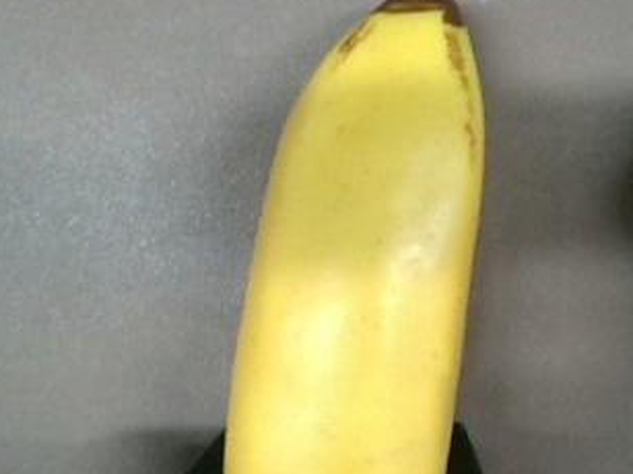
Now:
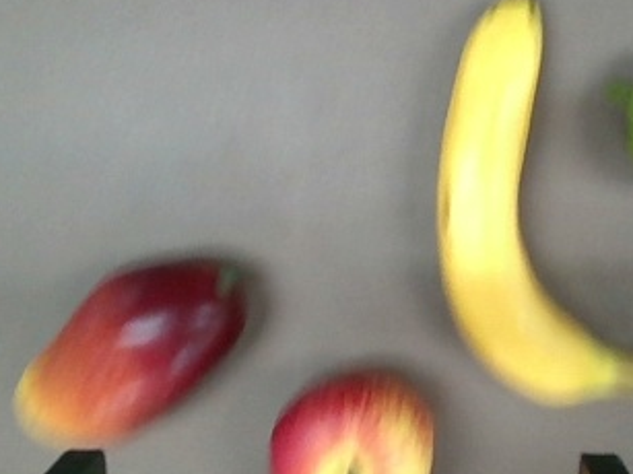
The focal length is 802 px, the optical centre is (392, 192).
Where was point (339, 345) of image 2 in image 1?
out of view
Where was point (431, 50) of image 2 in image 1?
[265, 63]
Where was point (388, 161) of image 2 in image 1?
[169, 333]
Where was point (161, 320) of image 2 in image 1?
out of view
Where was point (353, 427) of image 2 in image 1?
out of view
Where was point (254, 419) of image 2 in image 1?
out of view
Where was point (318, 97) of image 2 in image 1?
out of view
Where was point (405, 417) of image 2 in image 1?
out of view
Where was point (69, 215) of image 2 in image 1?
out of view
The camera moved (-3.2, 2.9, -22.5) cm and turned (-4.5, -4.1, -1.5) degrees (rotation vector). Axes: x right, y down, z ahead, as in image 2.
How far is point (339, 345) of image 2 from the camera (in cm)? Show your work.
Same point in image 1: out of view, so can't triangulate
Depth ≈ 39.9 cm
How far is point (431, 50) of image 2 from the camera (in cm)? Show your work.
Same point in image 1: (265, 63)
Lens distortion: small
With the camera's turn undone = (265, 63) rotated by (4.5, 4.1, 1.5) degrees = (326, -4)
Disparity in x = 326 − 431 = -105 px
Pixels from centre = 326 − 392 = -66 px
Depth = (focal length × move right − pixels from centre × move ahead) / disparity = (802 × (-3.2) − (-66) × (-22.5)) / (-105) = (-2566.4 − 1485) / (-105) = -4051.4 / (-105) = 38.6 cm
